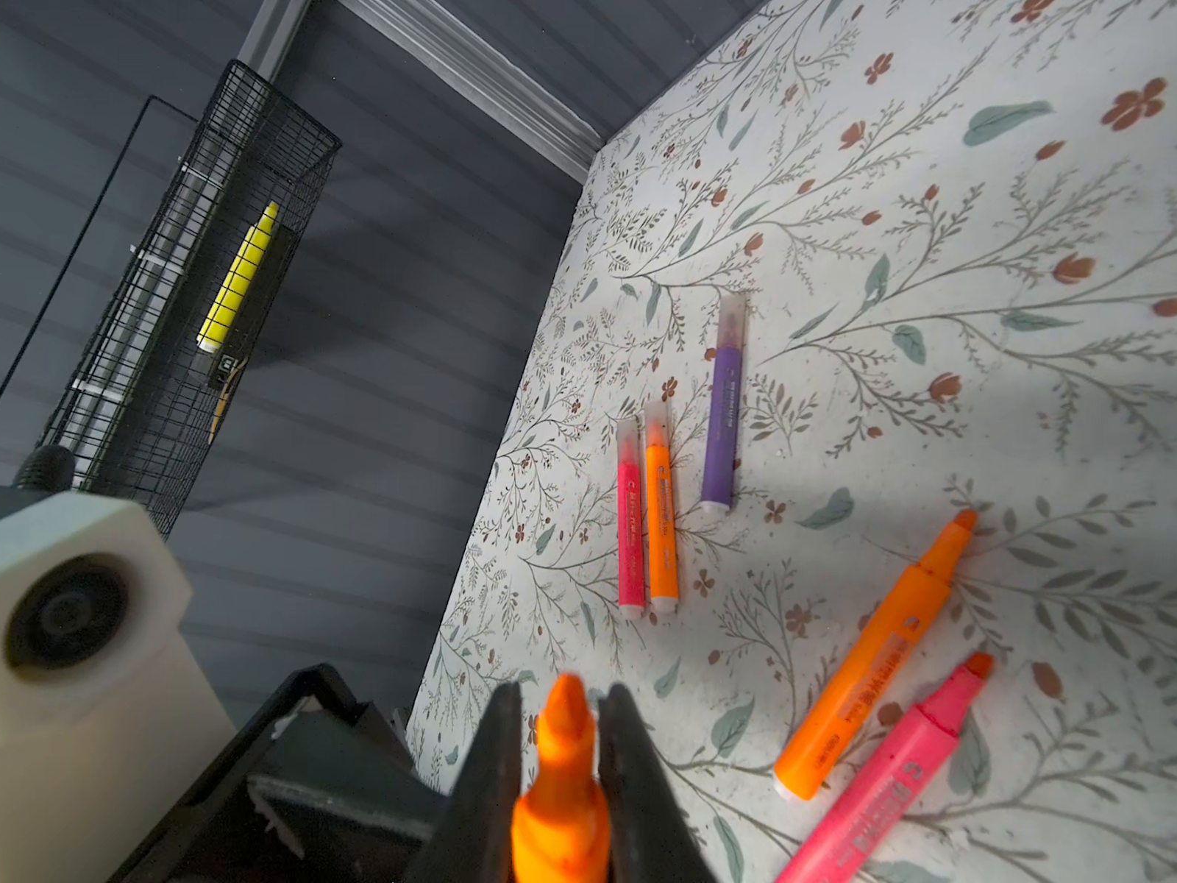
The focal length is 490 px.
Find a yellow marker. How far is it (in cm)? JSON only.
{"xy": [259, 237], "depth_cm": 39.4}
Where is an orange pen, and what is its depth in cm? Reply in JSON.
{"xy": [911, 608], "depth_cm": 17.6}
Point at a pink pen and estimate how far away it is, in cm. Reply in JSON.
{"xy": [921, 743], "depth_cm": 16.0}
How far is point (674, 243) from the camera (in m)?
0.412
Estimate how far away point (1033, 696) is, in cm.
15.2
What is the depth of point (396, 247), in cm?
59.0
